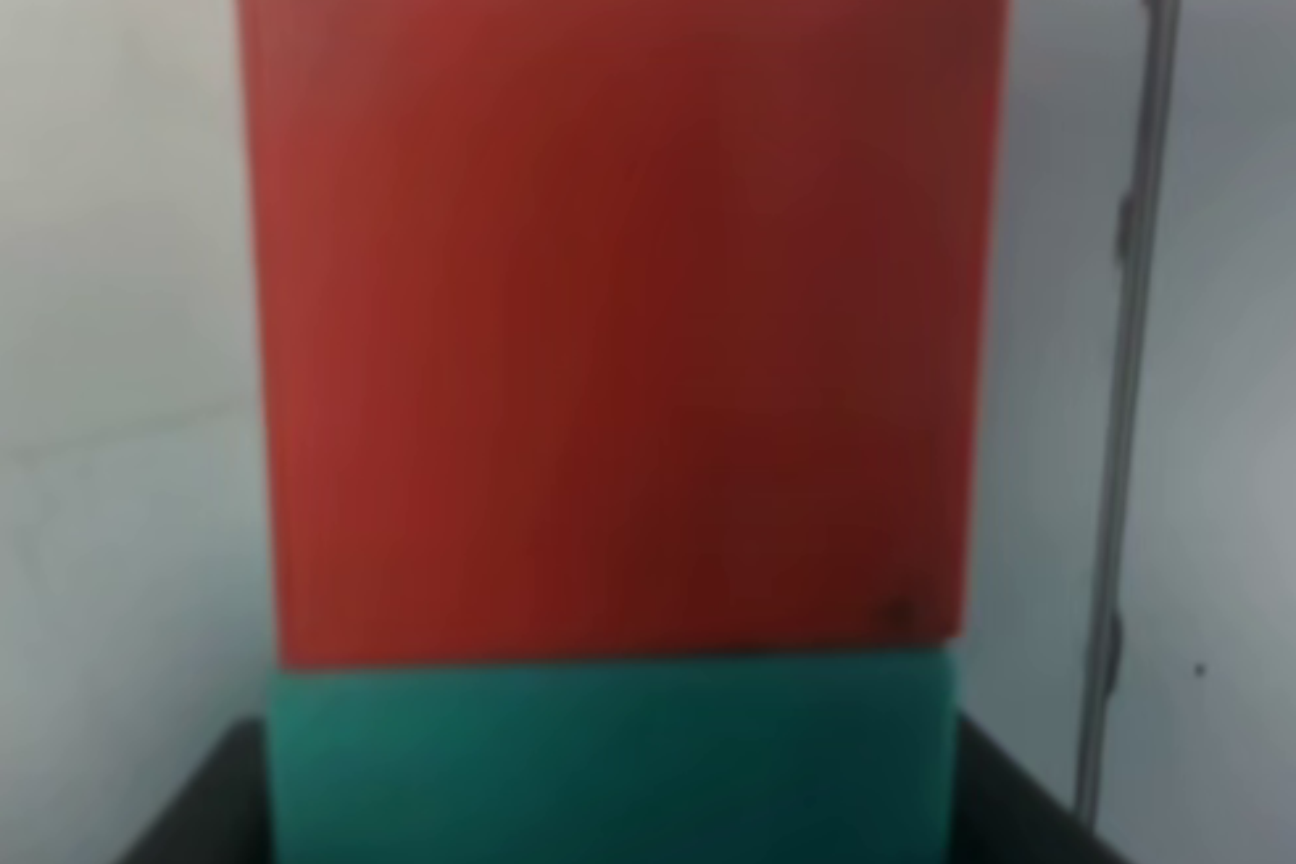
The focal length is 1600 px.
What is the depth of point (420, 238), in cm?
8.6
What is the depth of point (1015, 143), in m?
0.12
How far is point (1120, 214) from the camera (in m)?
0.13
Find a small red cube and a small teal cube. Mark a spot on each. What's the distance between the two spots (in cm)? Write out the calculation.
Small red cube: pixel (612, 280), depth ≈ 8.7 cm
Small teal cube: pixel (601, 833), depth ≈ 9.5 cm
Offset in the image plane ≈ 3.2 cm
Depth offset = 9.5 - 8.7 = 0.8 cm
Distance = √(offset in the image plane² + depth offset²) = √(3.2² + 0.8²) = 3.3 cm
